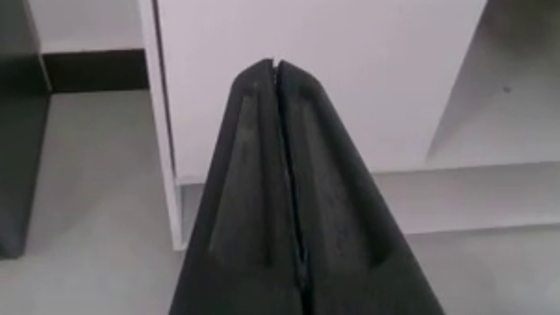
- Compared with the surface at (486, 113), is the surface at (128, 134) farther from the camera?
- Yes.
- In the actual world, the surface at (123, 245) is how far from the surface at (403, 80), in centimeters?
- 36 cm.
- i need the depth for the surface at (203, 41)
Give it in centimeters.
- 43 cm.
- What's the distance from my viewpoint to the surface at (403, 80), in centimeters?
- 50 cm.
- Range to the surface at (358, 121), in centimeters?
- 53 cm.
